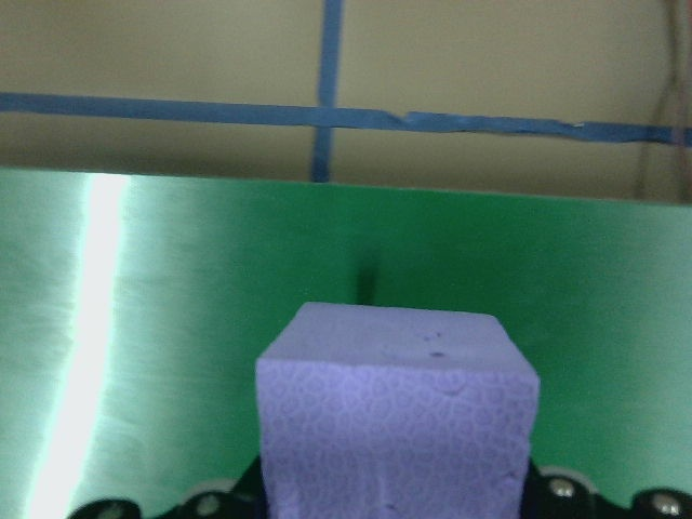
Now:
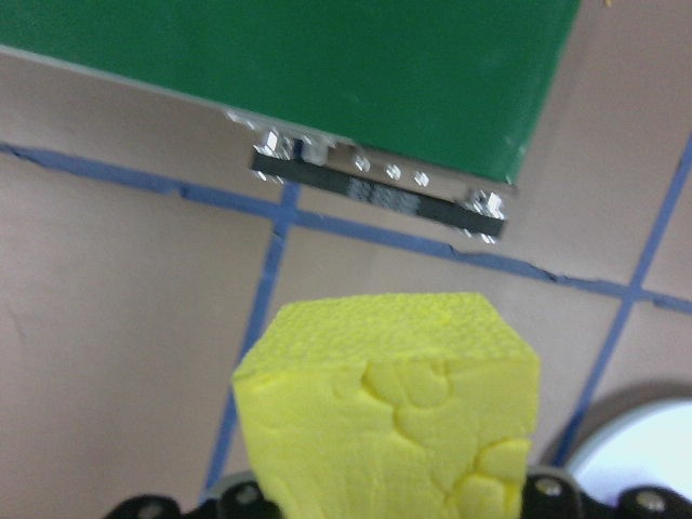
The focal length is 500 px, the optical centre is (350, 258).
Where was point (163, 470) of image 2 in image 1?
out of view
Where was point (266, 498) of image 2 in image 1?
on the gripper
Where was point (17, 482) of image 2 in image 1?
out of view
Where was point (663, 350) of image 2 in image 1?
out of view
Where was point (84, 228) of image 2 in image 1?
out of view
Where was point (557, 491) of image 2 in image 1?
on the gripper
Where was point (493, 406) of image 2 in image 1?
moved
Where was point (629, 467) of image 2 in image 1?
out of view
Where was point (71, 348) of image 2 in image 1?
out of view
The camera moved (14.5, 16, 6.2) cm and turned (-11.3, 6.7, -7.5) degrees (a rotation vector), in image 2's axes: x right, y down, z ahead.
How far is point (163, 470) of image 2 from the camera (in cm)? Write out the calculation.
In image 1: out of view, so can't triangulate
Estimated depth ≈ 33.7 cm
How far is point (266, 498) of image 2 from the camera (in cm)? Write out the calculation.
In image 1: it moves with the camera, so can't triangulate
Estimated depth ≈ 10.8 cm
